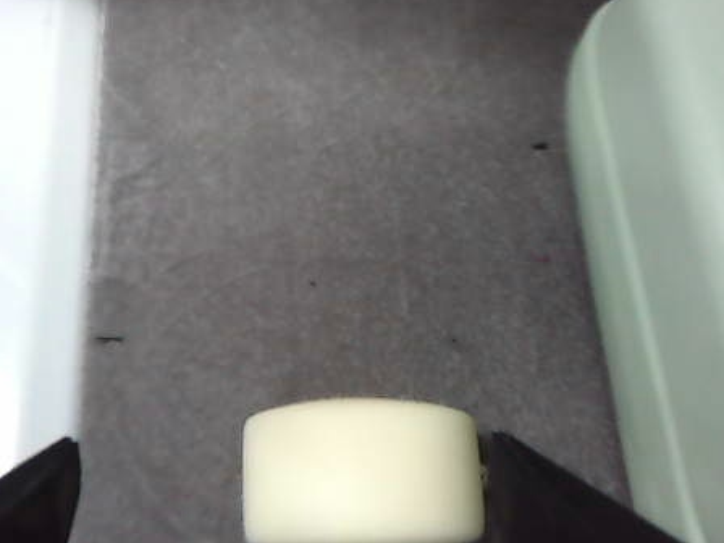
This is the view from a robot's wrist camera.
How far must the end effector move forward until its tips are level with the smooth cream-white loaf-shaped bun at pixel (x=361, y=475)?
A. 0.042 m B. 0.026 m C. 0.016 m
A. 0.042 m

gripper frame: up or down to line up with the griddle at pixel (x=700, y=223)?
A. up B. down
A. up

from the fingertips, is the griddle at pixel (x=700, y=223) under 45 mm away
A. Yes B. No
B. No

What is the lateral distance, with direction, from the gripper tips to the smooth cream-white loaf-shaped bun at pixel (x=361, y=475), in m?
0.018 m right.

